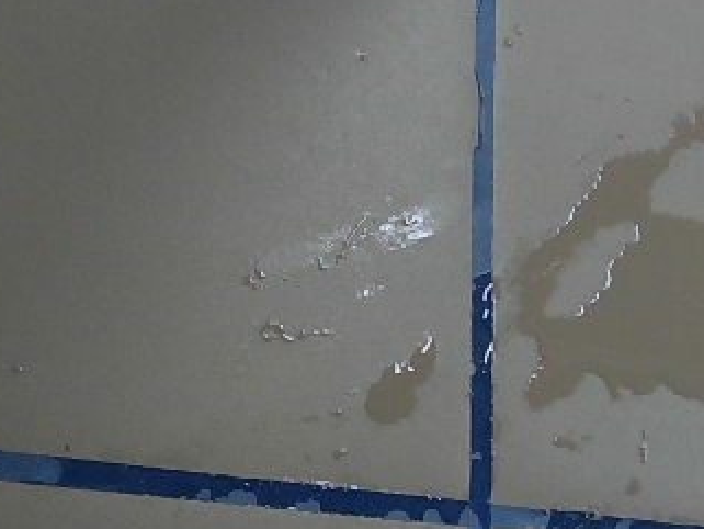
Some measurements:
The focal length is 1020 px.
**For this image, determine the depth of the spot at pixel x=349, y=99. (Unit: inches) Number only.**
17.0

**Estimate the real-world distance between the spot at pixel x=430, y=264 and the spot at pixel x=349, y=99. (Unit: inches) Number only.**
3.0

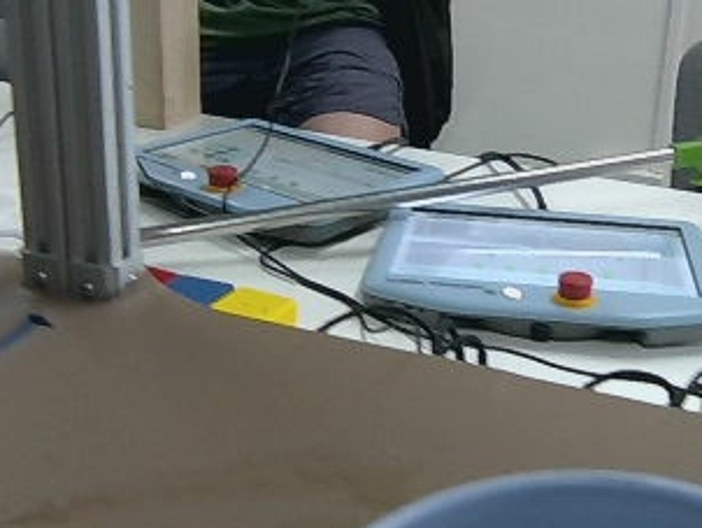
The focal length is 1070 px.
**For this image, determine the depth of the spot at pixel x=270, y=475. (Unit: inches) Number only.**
20.6

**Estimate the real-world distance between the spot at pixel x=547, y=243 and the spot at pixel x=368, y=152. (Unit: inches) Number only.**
12.2

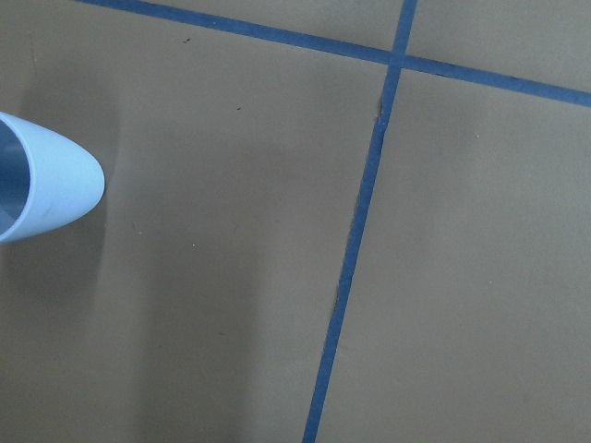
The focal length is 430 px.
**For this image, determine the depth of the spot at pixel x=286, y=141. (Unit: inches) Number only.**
12.9

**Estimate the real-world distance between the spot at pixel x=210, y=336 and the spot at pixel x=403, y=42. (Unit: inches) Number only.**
10.6

